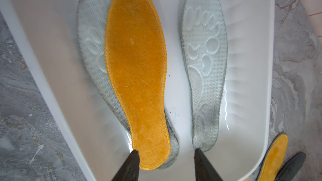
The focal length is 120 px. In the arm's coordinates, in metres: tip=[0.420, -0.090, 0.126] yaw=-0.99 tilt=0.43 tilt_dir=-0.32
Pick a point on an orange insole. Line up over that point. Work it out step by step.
Orange insole: at (136, 68)
Going straight down, the gripper lands at: (147, 112)
Offset right in the picture ≈ -0.013 m
Offset up in the picture ≈ 0.057 m
Picture right, in the arm's axes = (cos(yaw), sin(yaw)) = (cos(-0.99), sin(-0.99)) = (0.549, -0.836)
Picture up, in the arm's axes = (-sin(yaw), cos(yaw)) = (0.836, 0.549)
Move = offset right × picture right + offset up × picture up = -0.013 × (0.549, -0.836) + 0.057 × (0.836, 0.549) = (0.041, 0.042) m
Goal = tip + move = (0.420, -0.090) + (0.041, 0.042) = (0.461, -0.048) m
Distance to move = √(0.041² + 0.042²) = 0.059 m
Lined up to begin with (within 0.02 m)? 0.059 ≥ 0.02, so no
